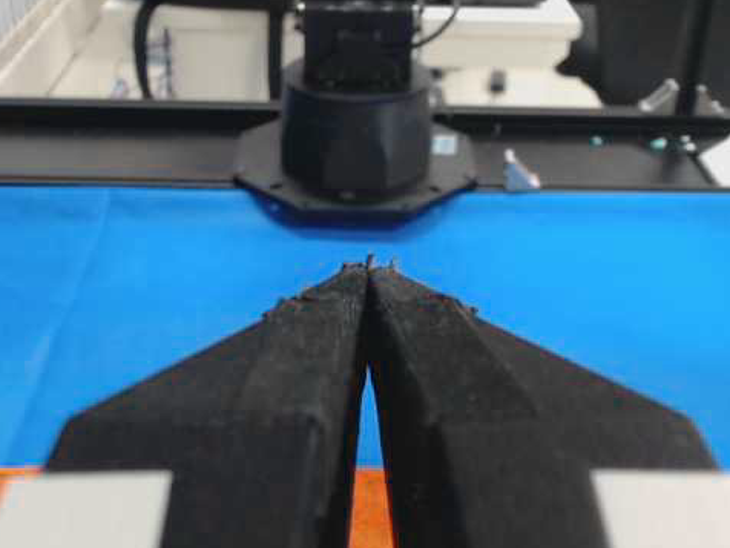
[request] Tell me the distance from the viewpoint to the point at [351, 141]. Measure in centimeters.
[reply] Roughly 75.7 cm from the viewpoint.
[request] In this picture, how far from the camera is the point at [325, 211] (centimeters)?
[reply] The point at [325, 211] sits about 77.3 cm away.
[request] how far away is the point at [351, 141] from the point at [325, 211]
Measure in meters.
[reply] It comes to 0.059 m.
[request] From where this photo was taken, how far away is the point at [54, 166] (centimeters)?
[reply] Somewhere near 86.4 cm.
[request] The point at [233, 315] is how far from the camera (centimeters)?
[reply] I'd say 67.0 cm.
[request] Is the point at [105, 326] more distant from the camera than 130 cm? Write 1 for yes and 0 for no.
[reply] 0
